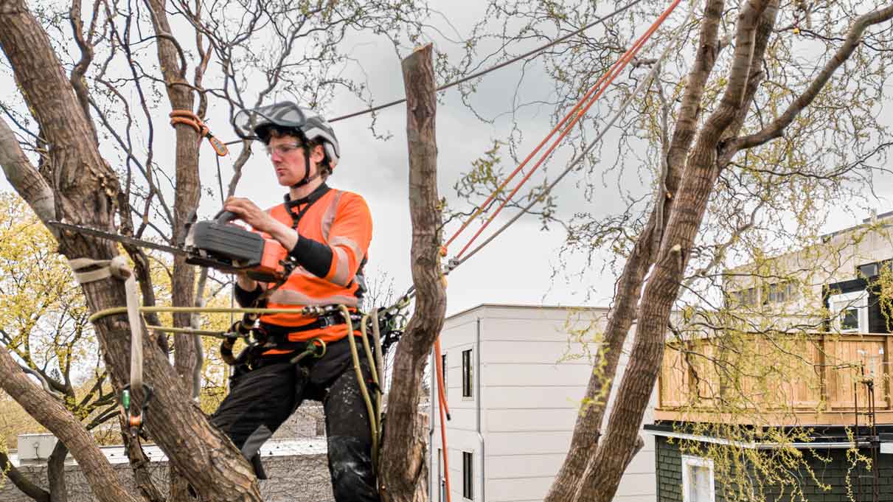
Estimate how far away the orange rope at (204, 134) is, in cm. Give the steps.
Edges: (170, 112), (228, 152)
Real size ≈ 34.0 cm
Apparent size = √((228 − 170)² + (152 − 112)²) = 70 px
Focal length ≈ 790 px
Depth = focal length × real size / apparent size = 790 × 34.0 / 70 = 383.7 cm
